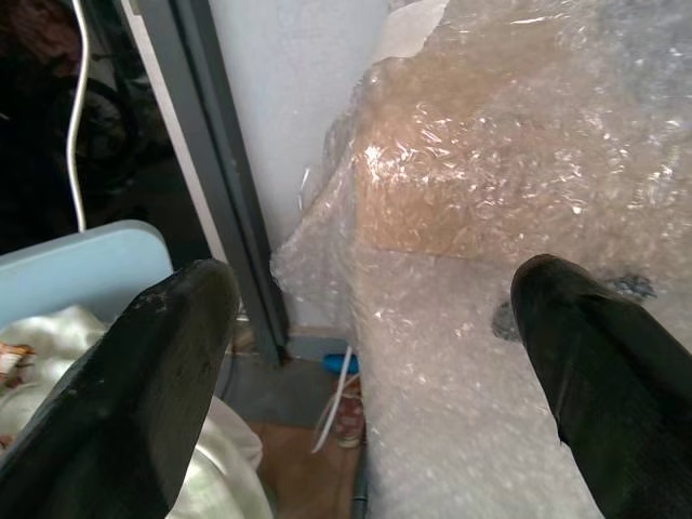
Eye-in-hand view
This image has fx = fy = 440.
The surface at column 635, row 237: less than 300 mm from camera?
yes
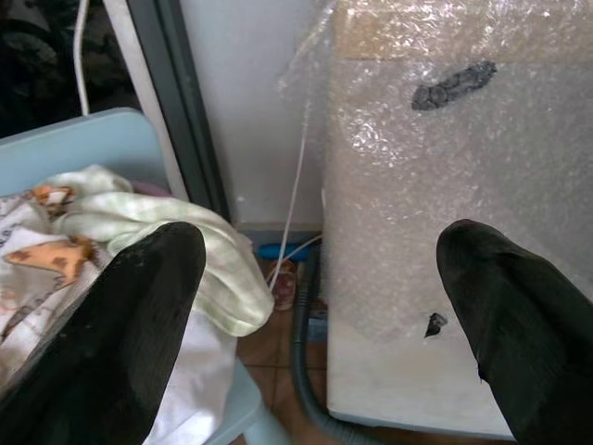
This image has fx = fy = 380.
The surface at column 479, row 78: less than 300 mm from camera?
yes
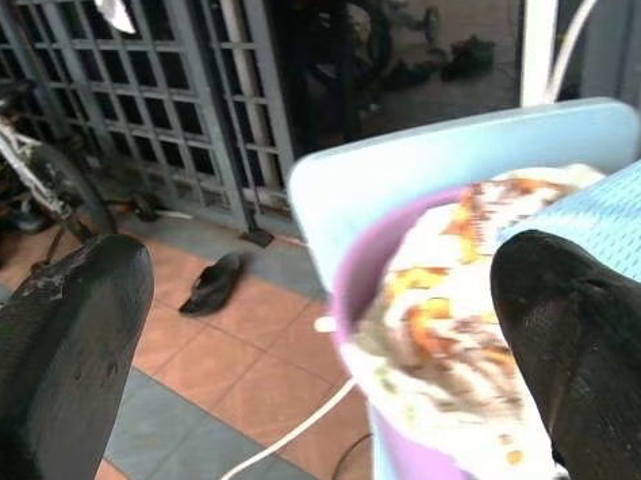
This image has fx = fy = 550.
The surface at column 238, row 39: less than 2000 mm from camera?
yes
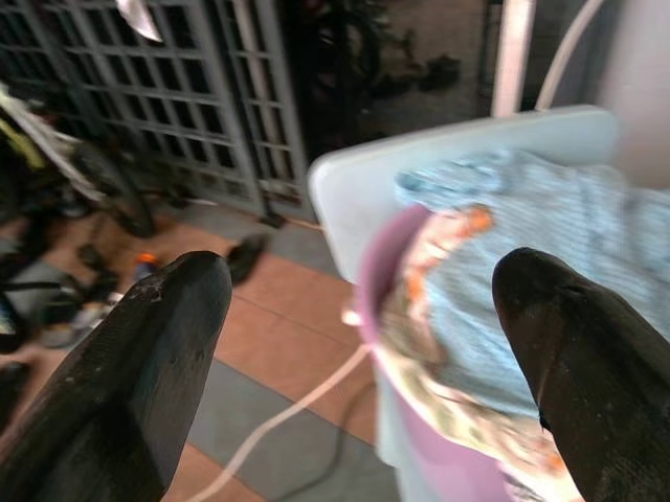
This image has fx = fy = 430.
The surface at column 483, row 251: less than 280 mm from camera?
no
